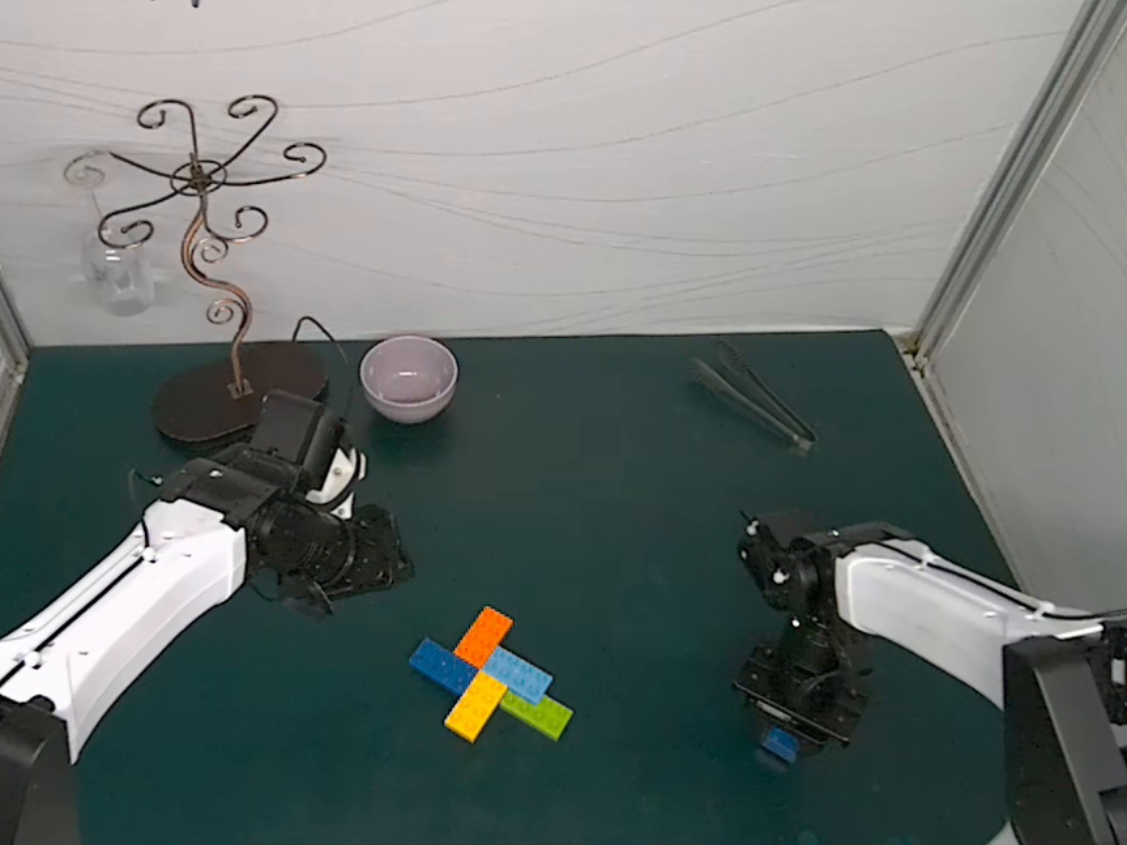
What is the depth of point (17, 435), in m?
1.148
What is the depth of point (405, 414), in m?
1.124
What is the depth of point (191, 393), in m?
1.170
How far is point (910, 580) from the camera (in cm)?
62.2
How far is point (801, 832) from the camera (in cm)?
85.3
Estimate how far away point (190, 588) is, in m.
0.568
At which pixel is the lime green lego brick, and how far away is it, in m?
(551, 718), 0.913 m
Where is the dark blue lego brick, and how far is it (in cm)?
(430, 657), 94.1 cm
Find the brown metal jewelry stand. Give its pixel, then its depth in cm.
(206, 408), 114.3 cm
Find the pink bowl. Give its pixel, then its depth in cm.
(406, 380), 115.4 cm
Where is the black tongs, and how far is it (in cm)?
(776, 415), 115.4 cm
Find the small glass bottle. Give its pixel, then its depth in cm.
(119, 276), 100.5 cm
